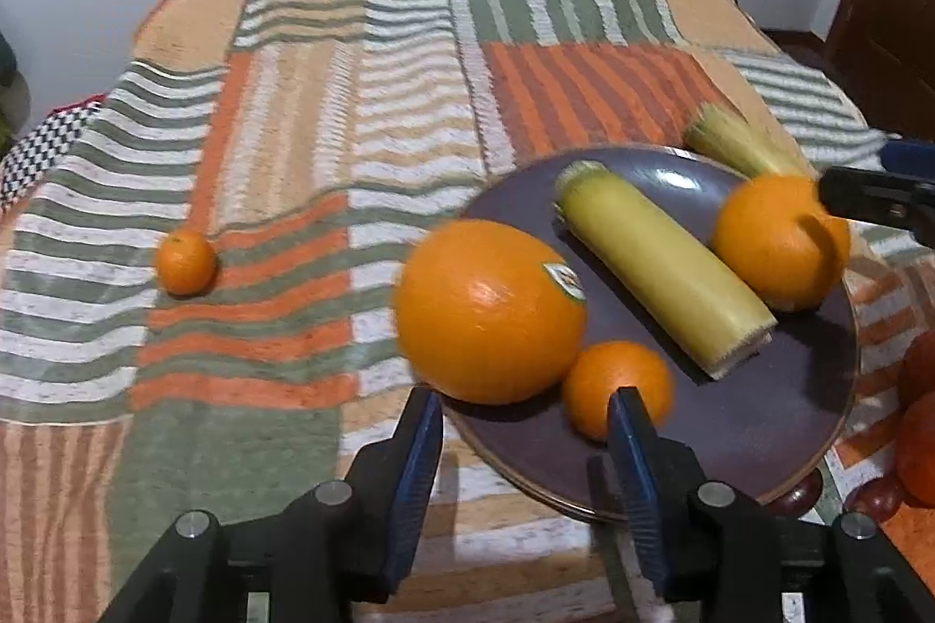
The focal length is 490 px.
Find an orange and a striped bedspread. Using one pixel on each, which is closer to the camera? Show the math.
Orange: pixel (493, 314), depth ~ 14.5 cm
Striped bedspread: pixel (333, 84), depth ~ 31.0 cm
Compare the depths: 14.5 < 31.0
Closer: orange
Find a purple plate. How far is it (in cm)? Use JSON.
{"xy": [758, 425], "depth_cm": 17.4}
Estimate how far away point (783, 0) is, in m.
1.62
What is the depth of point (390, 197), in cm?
24.4
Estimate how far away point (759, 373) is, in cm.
19.1
